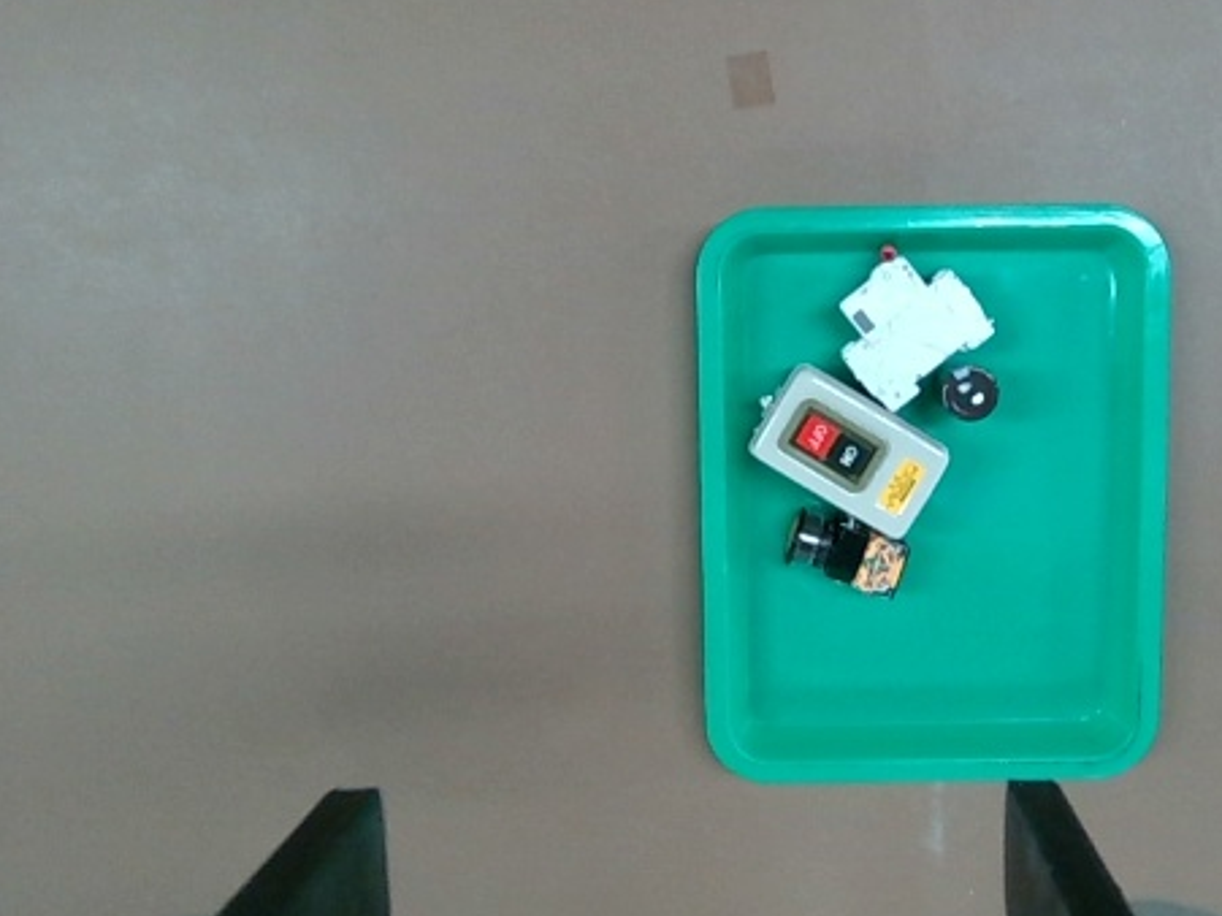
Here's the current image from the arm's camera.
To move the green tray located at [1009, 665] to the centre of the picture, should it be slid right or left? Left
Which side edge of the frame is the green tray located at [1009, 665] closest to: right or left? Right
